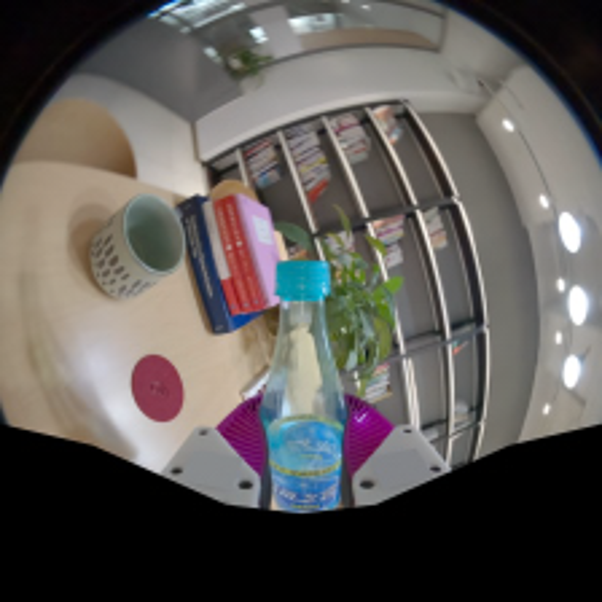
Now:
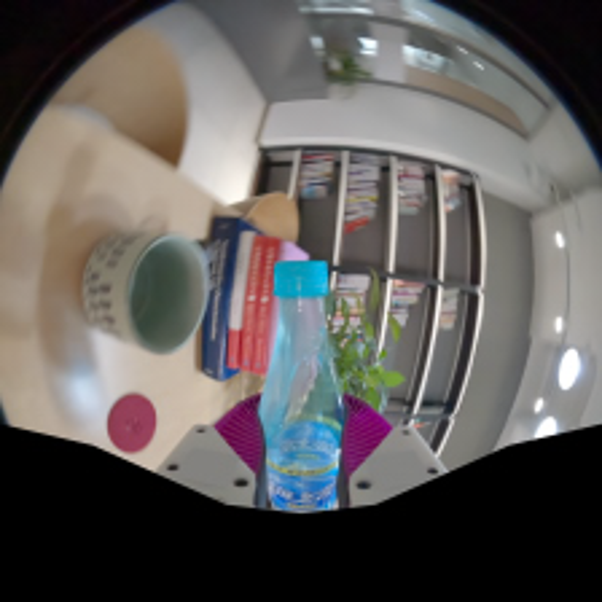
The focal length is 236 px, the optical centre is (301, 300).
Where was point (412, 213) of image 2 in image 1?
[363, 158]
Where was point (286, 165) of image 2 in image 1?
[233, 167]
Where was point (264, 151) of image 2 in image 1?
[208, 164]
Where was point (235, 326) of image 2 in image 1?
[225, 276]
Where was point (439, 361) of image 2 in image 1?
[449, 280]
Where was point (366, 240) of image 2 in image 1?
[333, 200]
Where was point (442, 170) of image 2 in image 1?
[372, 110]
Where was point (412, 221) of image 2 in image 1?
[366, 165]
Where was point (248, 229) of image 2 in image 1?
[207, 201]
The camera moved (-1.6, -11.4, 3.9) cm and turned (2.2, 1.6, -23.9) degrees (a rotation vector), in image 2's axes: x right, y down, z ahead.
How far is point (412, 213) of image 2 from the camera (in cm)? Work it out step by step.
Match in image 1: (363, 158)
Lens distortion: too large to triangulate
Estimated depth ≈ 176.6 cm
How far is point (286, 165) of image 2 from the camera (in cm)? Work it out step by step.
Match in image 1: (233, 167)
Lens distortion: too large to triangulate
Estimated depth ≈ 211.8 cm
